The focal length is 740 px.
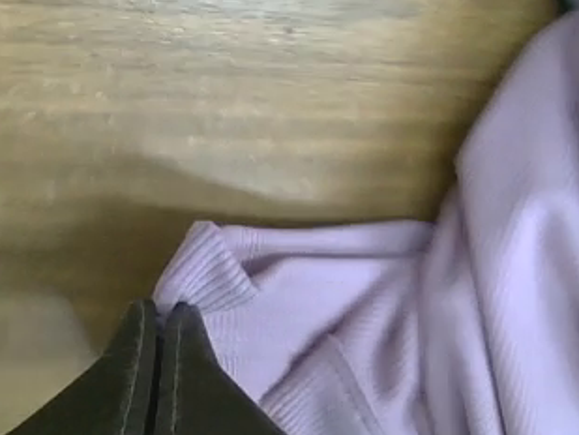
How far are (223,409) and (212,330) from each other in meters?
0.09

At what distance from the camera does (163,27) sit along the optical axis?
16.7cm

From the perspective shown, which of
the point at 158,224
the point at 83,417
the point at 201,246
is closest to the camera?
the point at 83,417

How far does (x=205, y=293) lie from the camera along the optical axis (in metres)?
0.16

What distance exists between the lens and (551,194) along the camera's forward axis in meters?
0.18

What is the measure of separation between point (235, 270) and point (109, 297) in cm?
3.9

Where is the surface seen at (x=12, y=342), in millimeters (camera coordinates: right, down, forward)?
(-68, 31, 173)

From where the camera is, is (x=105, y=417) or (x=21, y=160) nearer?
(x=105, y=417)

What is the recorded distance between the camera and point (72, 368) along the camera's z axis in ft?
0.60

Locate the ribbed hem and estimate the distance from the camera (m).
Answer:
(240, 287), 0.165 m

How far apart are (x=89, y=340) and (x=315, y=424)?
0.201 feet

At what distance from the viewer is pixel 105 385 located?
0.10 m

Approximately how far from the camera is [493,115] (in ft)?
0.65

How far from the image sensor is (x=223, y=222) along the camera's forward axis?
188 mm

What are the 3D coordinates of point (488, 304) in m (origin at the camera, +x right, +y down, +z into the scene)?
(0.046, 0.021, 0.180)

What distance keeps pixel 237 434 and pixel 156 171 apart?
0.10m

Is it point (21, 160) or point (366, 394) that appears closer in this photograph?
point (21, 160)

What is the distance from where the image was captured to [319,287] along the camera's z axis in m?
0.19
